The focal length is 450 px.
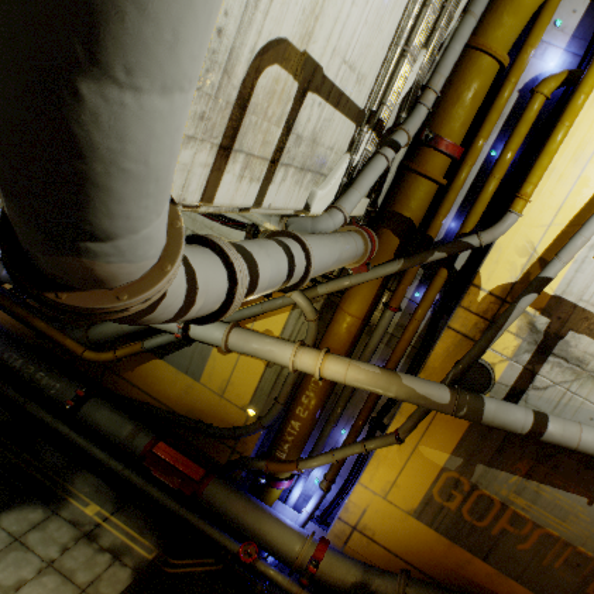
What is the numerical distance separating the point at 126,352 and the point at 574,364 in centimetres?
925

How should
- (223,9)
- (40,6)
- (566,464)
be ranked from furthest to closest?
(566,464) → (223,9) → (40,6)

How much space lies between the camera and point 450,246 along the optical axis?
784cm

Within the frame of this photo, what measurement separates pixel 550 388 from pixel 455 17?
21.3ft

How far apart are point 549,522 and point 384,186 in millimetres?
7247

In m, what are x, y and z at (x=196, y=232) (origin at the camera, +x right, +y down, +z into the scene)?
(-2.14, -1.43, 10.24)

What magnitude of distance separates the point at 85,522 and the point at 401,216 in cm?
827

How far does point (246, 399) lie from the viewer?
10489 millimetres

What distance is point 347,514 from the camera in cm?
999

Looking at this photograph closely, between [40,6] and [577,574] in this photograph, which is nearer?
[40,6]

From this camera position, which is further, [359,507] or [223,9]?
[359,507]

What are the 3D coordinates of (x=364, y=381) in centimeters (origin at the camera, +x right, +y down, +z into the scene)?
(125, 152, 802)

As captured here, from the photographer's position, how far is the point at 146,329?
34.3ft

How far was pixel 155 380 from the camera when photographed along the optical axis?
11.4 meters

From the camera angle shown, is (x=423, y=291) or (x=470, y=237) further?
(x=423, y=291)

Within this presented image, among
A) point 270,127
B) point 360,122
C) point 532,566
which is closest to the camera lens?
point 270,127

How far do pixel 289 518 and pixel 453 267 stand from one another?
270 inches

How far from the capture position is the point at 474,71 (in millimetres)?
7387

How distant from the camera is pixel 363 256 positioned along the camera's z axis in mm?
6890

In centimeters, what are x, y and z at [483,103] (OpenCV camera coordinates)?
(345, -355, 802)

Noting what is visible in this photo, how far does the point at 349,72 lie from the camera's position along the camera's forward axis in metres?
4.61

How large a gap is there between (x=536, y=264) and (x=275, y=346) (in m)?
5.00

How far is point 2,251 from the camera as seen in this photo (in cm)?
174
